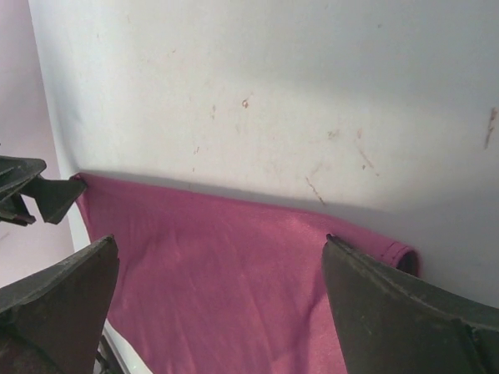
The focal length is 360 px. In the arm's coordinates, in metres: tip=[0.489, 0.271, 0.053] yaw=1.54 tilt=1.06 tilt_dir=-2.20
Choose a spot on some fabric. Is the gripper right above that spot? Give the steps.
Fabric: at (219, 313)
Going straight down, the gripper lands at: (285, 220)
Offset right in the image ≈ -0.061 m
Offset up in the image ≈ -0.096 m
Image right, in the arm's axes = (cos(yaw), sin(yaw)) = (cos(1.54), sin(1.54)) = (0.031, 1.000)
Image up, in the arm's axes = (-sin(yaw), cos(yaw)) = (-1.000, 0.031)
Move = offset right * image right + offset up * image up = -0.061 * (0.031, 1.000) + (-0.096) * (-1.000, 0.031) = (0.094, -0.064) m
Target = tip + move = (0.489, 0.271) + (0.094, -0.064) = (0.583, 0.207) m
Distance to move = sqrt(0.094^2 + (-0.064)^2) = 0.114 m
Lined up (within 0.02 m)? 0.114 >= 0.02, so no
